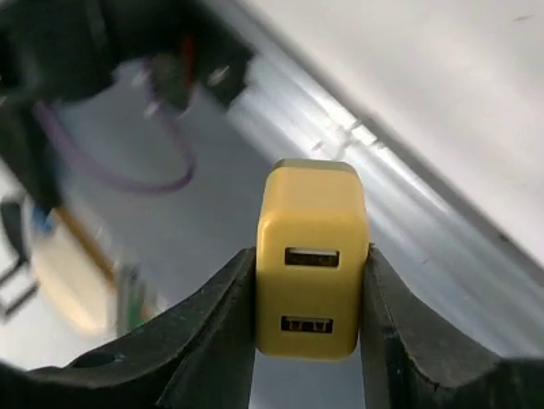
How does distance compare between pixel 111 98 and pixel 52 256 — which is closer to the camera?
pixel 111 98

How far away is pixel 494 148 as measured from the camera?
0.30 m

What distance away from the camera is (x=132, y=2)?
1.368 feet

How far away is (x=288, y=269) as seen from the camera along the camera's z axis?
0.12 m

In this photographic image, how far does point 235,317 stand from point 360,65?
281 mm

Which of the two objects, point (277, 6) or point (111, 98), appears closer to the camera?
point (277, 6)

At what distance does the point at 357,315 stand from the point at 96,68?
358 millimetres

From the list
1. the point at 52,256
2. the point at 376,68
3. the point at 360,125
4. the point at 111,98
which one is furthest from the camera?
the point at 52,256

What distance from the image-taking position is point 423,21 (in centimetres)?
29.5

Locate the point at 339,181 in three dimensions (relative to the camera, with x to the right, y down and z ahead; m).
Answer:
(0.018, -0.006, 0.139)

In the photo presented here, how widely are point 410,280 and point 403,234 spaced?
0.130 ft

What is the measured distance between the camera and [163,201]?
66.7 centimetres

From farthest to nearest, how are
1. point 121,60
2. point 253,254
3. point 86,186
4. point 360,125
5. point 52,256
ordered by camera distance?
point 52,256, point 86,186, point 121,60, point 360,125, point 253,254

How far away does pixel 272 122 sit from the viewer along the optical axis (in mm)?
438

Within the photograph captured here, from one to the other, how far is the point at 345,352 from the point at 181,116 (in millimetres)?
491

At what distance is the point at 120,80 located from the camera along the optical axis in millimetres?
608

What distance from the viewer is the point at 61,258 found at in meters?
1.42

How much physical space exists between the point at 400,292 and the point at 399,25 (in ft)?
0.81

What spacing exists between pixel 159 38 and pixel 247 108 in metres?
0.09

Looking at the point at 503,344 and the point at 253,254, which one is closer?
the point at 253,254

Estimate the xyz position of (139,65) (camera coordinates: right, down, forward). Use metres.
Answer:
(-0.137, -0.144, 0.565)

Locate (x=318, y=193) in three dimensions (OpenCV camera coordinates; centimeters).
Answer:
(1.2, -0.3, 13.2)

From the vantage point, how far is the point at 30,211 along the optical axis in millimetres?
1399
